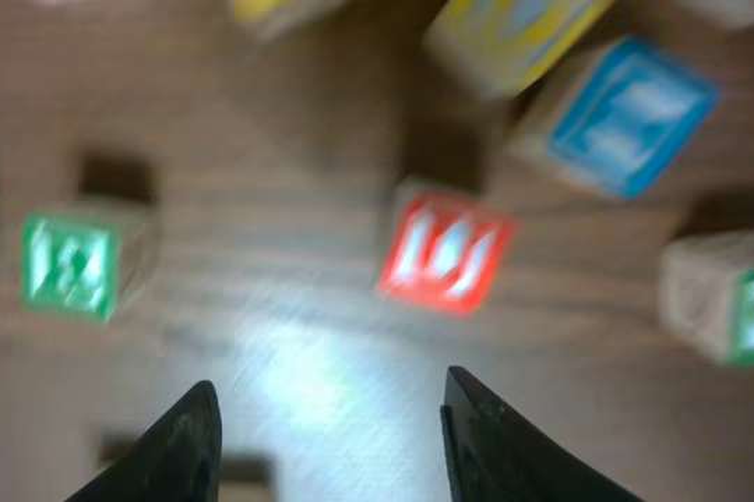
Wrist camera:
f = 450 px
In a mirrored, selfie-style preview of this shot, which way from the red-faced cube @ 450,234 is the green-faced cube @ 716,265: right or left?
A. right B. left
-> B
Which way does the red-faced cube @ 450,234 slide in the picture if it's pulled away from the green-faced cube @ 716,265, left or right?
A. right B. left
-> B
